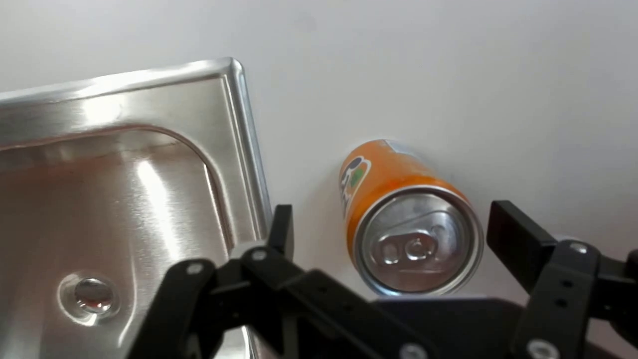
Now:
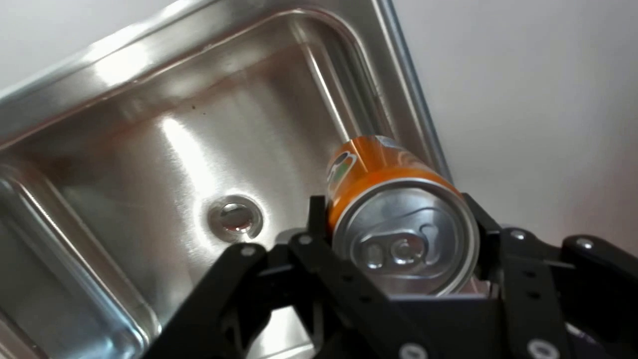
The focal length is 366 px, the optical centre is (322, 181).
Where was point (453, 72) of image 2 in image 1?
[311, 214]
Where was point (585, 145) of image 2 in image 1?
hidden
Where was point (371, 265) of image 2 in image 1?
moved
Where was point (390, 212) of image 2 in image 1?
moved
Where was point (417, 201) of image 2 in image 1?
moved
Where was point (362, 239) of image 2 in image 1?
moved
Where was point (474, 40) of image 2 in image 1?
[336, 189]
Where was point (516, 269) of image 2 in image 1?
on the gripper
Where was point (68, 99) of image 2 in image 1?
out of view
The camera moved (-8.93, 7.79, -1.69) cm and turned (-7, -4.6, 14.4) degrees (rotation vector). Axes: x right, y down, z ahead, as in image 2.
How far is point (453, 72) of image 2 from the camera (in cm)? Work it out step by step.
Match in image 1: (311, 214)
Lens distortion: small
Without the rotation = (311, 214) rotated by (7, 4.6, -14.4) degrees = (343, 168)
Disparity in x = 343 - 453 = -110 px
Pixels from centre = 343 - 322 = 21 px
Depth = (focal length × move right - pixels from centre × move ahead) / disparity = (366 × (-8.93) - 21 × (-1.69)) / (-110) = (-3268.38 - (-35.49)) / (-110) = -3232.89 / (-110) = 29.4 cm
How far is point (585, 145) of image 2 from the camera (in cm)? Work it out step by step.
Match in image 1: hidden, so can't triangulate
Depth ≈ 32.0 cm
